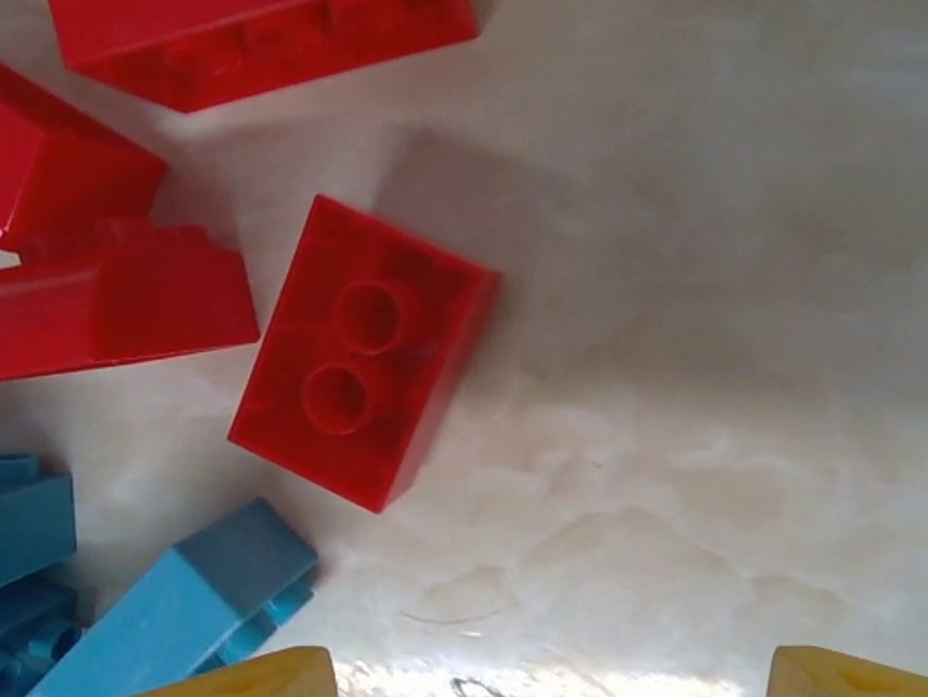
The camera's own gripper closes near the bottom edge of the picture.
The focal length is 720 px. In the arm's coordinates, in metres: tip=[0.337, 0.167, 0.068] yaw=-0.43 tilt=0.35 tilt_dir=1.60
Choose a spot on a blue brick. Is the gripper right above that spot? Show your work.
Blue brick: pixel (19, 508)
Going straight down, the gripper lands at: (593, 544)
Error right in the image: about -0.119 m
Error up in the image: about 0.008 m
Image right, in the arm's axes = (cos(yaw), sin(yaw)) = (cos(-0.43), sin(-0.43)) = (0.909, -0.417)
Image up, in the arm's axes = (-sin(yaw), cos(yaw)) = (0.417, 0.909)
Move = error right * image right + error up * image up = -0.119 * (0.909, -0.417) + 0.008 * (0.417, 0.909) = (-0.105, 0.057) m
New position = tip + move = (0.337, 0.167) + (-0.105, 0.057) = (0.232, 0.224) m
Length of the move = sqrt((-0.105)^2 + 0.057^2) = 0.119 m
Lined up (within 0.02 m)? 0.119 >= 0.02, so no
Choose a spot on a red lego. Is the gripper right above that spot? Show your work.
Red lego: pixel (378, 316)
Going straight down, the gripper lands at: (593, 544)
Error right in the image: about -0.038 m
Error up in the image: about 0.047 m
Image right, in the arm's axes = (cos(yaw), sin(yaw)) = (cos(-0.43), sin(-0.43)) = (0.909, -0.417)
Image up, in the arm's axes = (-sin(yaw), cos(yaw)) = (0.417, 0.909)
Move = error right * image right + error up * image up = -0.038 * (0.909, -0.417) + 0.047 * (0.417, 0.909) = (-0.015, 0.059) m
New position = tip + move = (0.337, 0.167) + (-0.015, 0.059) = (0.322, 0.226) m
Length of the move = sqrt((-0.015)^2 + 0.059^2) = 0.061 m
Lined up (within 0.02 m)? 0.061 >= 0.02, so no
